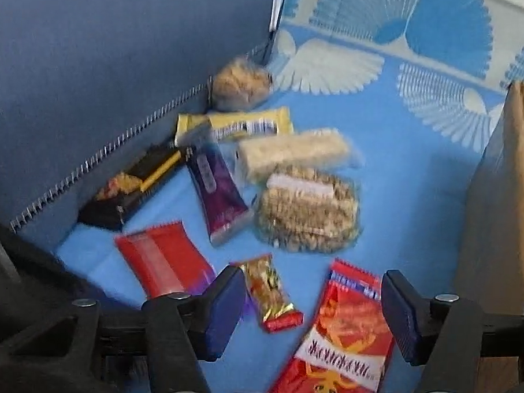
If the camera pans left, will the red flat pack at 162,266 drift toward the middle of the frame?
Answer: yes
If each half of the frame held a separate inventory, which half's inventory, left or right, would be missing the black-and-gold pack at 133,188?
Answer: right
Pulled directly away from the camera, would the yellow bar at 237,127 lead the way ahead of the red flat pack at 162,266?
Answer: yes
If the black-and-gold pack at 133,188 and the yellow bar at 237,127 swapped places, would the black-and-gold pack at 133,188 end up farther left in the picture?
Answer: no
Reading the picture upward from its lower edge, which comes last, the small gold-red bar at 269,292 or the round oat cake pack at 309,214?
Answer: the round oat cake pack
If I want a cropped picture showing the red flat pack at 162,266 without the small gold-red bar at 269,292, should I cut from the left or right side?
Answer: right
